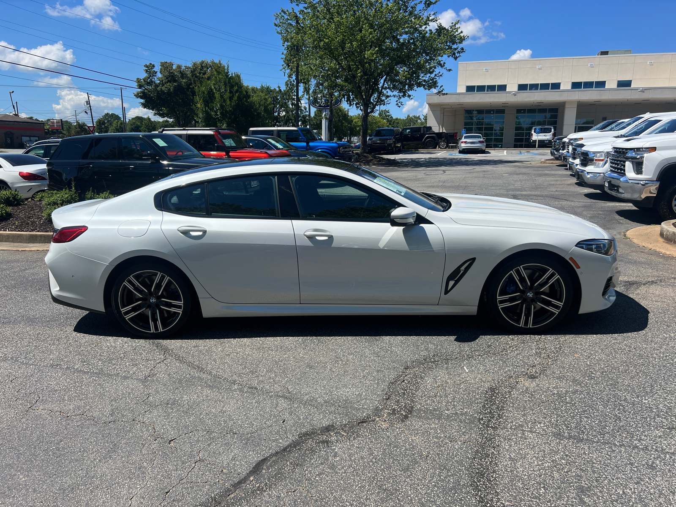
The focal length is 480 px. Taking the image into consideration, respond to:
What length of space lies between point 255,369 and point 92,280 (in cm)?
172

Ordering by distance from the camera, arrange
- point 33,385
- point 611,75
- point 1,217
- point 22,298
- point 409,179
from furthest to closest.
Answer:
point 611,75 > point 409,179 > point 1,217 > point 22,298 > point 33,385

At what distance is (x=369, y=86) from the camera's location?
28047mm

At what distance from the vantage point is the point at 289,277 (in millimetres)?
4086

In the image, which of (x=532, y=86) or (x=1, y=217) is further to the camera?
(x=532, y=86)

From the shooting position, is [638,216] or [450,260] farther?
[638,216]

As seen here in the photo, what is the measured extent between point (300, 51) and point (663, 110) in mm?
37787

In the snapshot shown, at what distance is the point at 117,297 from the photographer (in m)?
4.21

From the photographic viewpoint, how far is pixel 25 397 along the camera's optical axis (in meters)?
3.44

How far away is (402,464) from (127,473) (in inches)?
59.8

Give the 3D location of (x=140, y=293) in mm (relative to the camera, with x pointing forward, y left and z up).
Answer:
(4211, 1736, -351)

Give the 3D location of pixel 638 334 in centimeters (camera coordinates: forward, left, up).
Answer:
(417, -261, -71)

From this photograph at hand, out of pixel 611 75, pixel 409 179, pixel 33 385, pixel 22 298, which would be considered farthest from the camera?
pixel 611 75

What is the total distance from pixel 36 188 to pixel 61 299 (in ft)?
31.4

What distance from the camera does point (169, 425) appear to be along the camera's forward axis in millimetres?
3051

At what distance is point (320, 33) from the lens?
26.0m

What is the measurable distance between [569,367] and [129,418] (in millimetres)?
3179

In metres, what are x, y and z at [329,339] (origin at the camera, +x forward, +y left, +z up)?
(4.23, 0.07, -0.76)

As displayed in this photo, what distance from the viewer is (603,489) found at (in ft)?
7.95

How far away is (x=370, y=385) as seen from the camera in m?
3.46

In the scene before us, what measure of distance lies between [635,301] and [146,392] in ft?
15.6

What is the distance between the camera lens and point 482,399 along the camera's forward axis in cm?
325

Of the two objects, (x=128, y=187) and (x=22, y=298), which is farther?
(x=128, y=187)
